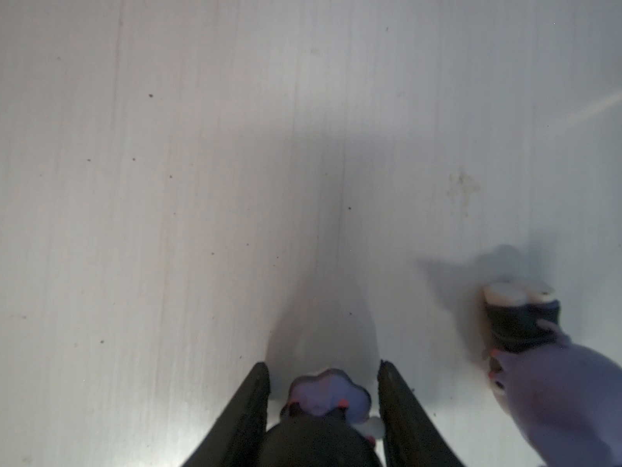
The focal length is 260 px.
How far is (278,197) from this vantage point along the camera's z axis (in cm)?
10.1

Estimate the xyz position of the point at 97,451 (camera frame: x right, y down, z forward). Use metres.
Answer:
(-0.076, 0.073, 0.099)

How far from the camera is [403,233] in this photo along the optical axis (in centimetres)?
10.2

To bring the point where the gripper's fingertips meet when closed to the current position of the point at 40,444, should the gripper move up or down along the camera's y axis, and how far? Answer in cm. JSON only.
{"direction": "down", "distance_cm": 2.2}

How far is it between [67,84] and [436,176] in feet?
0.470

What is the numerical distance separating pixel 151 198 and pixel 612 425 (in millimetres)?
154

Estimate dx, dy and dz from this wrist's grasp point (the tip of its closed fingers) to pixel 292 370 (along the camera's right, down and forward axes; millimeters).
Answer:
(-10, 1, 6)

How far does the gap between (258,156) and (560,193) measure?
12.5 centimetres

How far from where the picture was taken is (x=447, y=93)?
0.338 ft

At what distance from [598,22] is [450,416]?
0.168m

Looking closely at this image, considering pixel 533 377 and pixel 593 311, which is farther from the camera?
pixel 593 311

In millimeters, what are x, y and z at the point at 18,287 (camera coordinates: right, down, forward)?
(-104, 18, 98)

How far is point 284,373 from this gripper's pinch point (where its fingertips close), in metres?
0.015

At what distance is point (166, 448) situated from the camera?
10.0cm

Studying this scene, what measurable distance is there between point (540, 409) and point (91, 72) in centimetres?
18.4

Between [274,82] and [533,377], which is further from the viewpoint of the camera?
[274,82]

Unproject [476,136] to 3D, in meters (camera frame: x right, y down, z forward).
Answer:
(0.068, -0.037, 0.103)

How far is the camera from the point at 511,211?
0.339 ft

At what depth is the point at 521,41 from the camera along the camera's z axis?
4.09 inches

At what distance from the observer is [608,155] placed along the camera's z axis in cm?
10.5

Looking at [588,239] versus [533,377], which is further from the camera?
[588,239]

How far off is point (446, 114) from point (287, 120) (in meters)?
0.064

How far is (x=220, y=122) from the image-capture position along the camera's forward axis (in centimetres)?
10.1

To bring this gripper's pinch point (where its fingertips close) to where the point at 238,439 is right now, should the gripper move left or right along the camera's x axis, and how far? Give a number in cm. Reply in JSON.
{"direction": "left", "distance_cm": 2.1}

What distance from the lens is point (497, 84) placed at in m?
0.104
